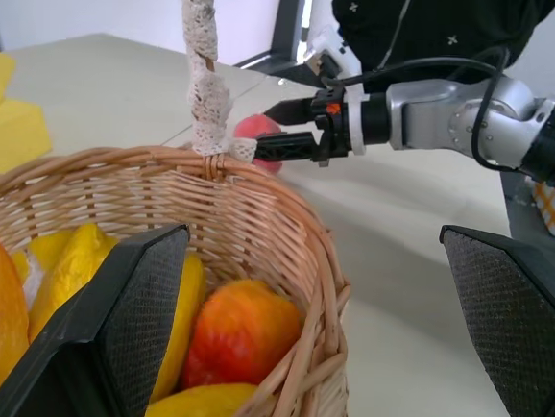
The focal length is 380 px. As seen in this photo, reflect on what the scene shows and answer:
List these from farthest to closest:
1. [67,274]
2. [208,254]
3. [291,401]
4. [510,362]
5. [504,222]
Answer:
[504,222], [208,254], [67,274], [291,401], [510,362]

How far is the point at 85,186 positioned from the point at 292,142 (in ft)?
0.602

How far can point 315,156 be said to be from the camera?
35.6 cm

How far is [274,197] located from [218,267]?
0.263 feet

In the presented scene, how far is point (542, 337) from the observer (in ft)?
0.208

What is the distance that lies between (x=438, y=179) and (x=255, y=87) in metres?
0.368

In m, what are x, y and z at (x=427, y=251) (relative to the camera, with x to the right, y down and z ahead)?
(0.134, 0.038, 0.335)

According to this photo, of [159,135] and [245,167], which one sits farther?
[159,135]

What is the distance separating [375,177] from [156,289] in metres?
0.391

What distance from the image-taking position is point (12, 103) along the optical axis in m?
0.394

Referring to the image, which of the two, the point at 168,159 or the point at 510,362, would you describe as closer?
the point at 510,362

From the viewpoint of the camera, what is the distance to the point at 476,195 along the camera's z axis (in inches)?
17.27

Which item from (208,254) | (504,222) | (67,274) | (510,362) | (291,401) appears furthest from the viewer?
(504,222)

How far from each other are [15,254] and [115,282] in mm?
188

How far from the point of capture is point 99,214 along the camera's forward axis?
0.246m

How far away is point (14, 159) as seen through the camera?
381 mm

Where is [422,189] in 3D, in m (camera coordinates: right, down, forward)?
(0.166, -0.022, 0.431)

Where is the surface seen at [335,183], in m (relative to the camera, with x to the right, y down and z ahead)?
(0.064, -0.028, 0.418)

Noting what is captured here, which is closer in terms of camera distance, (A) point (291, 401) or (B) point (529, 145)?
(A) point (291, 401)

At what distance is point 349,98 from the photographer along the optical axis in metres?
0.353

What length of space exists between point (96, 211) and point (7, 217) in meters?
0.048

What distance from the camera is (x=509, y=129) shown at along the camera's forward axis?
0.956ft

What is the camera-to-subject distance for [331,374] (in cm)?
11.9
